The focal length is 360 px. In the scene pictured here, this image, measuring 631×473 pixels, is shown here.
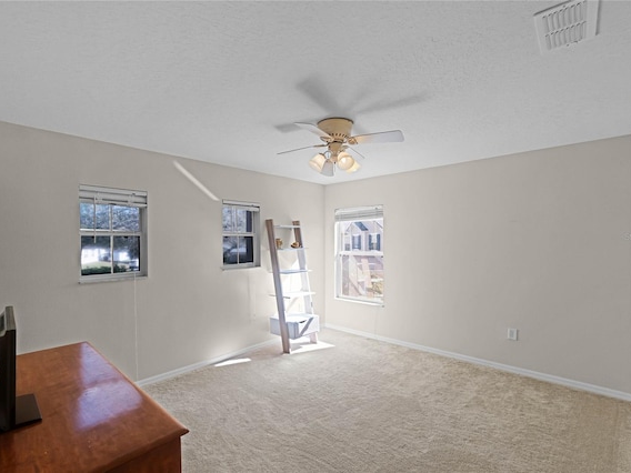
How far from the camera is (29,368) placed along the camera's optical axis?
1.81m

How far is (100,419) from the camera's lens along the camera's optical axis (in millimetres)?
1327

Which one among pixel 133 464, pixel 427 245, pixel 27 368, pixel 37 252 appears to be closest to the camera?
pixel 133 464

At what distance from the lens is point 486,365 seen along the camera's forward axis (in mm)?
4024

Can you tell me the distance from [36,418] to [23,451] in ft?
0.65

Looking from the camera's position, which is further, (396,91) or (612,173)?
(612,173)

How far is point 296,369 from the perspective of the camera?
153 inches

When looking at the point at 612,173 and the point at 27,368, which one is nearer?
the point at 27,368

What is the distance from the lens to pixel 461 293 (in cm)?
425

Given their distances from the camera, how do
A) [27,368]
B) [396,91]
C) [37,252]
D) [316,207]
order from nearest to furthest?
[27,368] → [396,91] → [37,252] → [316,207]

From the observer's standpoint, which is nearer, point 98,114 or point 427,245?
point 98,114

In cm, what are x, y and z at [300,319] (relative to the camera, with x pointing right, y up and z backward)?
(-19, -106, -463)

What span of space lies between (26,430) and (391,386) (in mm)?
2912

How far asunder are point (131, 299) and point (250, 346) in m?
1.62

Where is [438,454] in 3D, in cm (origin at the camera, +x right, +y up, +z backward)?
(81, -144, -241)

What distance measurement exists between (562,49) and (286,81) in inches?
56.4

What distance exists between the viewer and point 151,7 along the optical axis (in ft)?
4.77

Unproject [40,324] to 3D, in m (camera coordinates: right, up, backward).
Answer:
(-2.22, -0.71, -2.89)

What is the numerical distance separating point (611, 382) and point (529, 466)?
1669 millimetres

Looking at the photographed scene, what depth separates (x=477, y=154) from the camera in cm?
390

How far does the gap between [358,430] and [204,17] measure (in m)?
2.75

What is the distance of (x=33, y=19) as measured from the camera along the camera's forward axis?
4.97 ft

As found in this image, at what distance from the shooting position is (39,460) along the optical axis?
1.09 m
